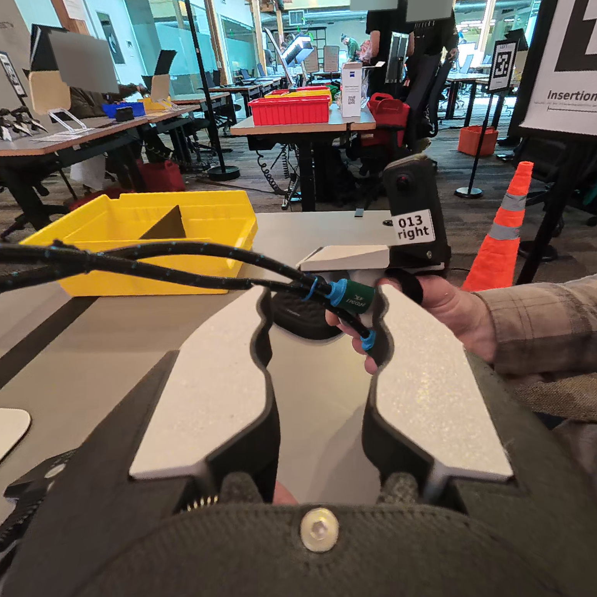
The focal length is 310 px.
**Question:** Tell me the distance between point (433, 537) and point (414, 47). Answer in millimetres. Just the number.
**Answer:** 3718

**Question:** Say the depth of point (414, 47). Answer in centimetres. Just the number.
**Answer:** 280.6

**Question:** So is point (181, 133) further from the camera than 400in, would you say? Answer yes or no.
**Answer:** No.

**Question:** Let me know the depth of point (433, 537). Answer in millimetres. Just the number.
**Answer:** 45

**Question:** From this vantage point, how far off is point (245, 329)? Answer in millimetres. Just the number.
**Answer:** 100

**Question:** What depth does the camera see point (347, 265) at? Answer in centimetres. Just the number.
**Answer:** 19.9

